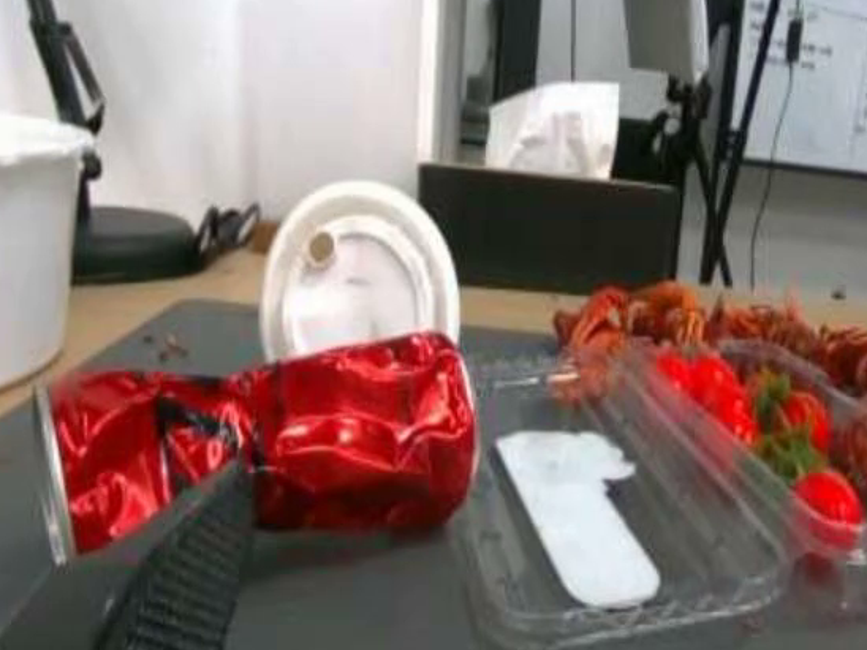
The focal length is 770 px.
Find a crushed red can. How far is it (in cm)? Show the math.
Pixel: (355, 437)
Edges: (45, 464), (474, 426)
Size in pixels = sqrt((474 - 45)^2 + (464 - 426)^2) = 431 px
Real size ≈ 12.7 cm
Depth = focal length * real size / size in pixels = 770 * 12.7 / 431 = 22.7 cm
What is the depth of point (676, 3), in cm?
126.6
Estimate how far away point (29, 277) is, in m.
0.371
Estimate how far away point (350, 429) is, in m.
0.250
